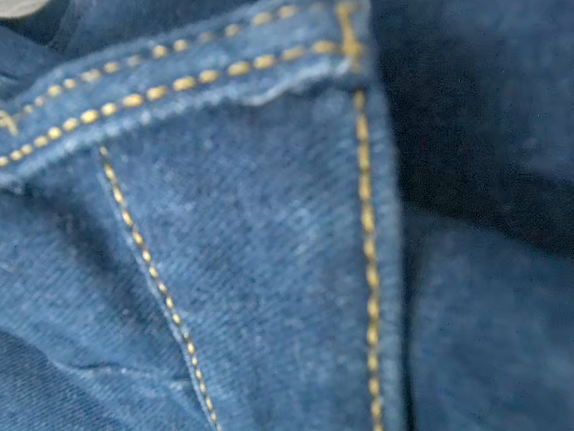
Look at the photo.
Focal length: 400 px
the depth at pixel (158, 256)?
6.1 cm

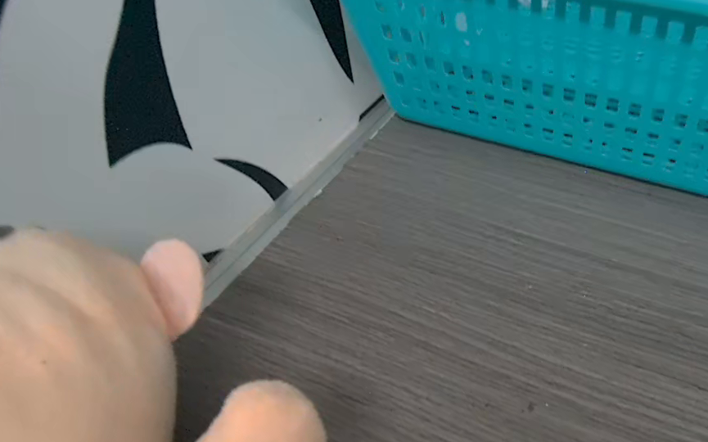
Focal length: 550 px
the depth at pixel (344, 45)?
41.4 cm

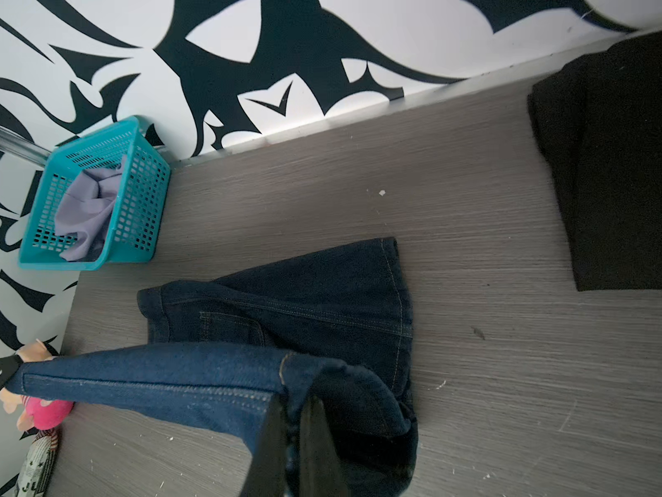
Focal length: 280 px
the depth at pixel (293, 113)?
45.0 cm

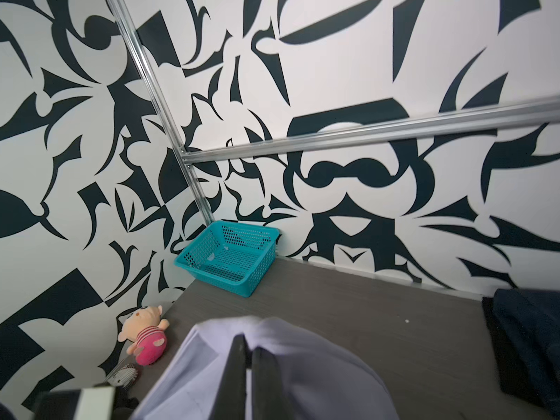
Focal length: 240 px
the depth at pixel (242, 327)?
10.0 cm

